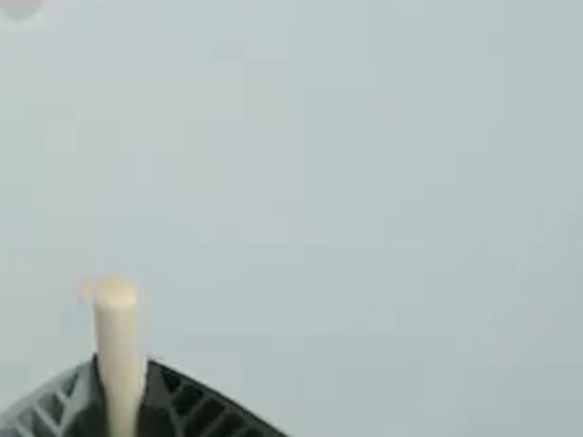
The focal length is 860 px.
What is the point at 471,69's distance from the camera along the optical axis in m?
0.422

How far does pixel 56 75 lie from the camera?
13.04 inches

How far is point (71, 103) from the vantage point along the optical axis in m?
0.339

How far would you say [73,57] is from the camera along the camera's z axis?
0.332m

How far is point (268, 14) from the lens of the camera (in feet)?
1.197

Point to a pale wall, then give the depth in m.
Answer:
(430, 73), 0.413 m

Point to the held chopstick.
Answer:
(116, 339)

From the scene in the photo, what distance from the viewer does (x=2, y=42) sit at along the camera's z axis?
1.039ft
